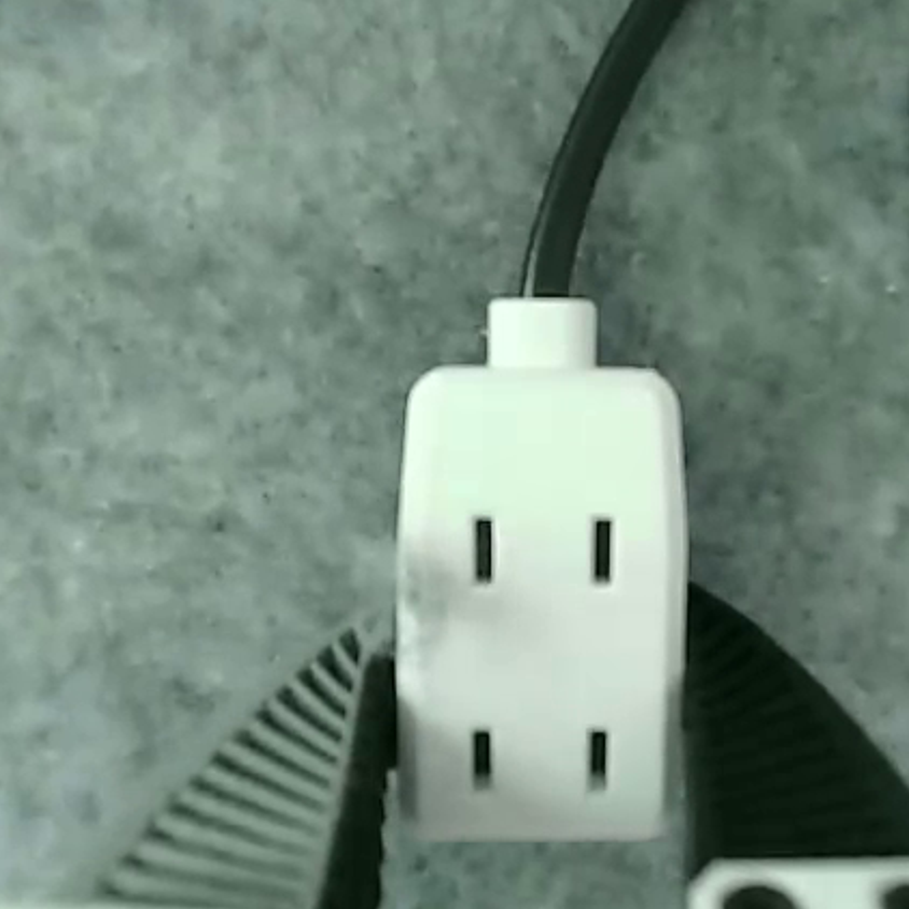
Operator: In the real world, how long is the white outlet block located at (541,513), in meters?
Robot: 0.055
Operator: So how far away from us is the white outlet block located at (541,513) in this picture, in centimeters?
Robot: 9.6
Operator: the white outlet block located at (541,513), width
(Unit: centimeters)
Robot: 2.9
